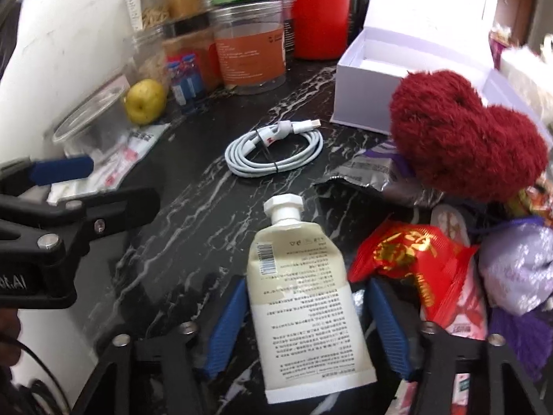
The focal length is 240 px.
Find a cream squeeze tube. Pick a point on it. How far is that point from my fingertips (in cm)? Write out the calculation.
Where the fingertips would meet: at (310, 282), depth ≈ 12.9 cm
Cream squeeze tube: at (305, 300), depth ≈ 10.8 cm
Forward = object depth − fingertip depth = 10.8 − 12.9 = -2.1 cm
Right of the fingertips ≈ -0.2 cm
Down from the fingertips ≈ 0.3 cm
Distance = √(forward² + right² + down²) = √((-2.1)² + (-0.2)² + 0.3²) = 2.1 cm
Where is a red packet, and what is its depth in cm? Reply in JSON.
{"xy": [415, 257], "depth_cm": 9.8}
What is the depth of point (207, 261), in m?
0.134
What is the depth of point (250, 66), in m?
0.222
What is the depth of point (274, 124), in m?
0.212
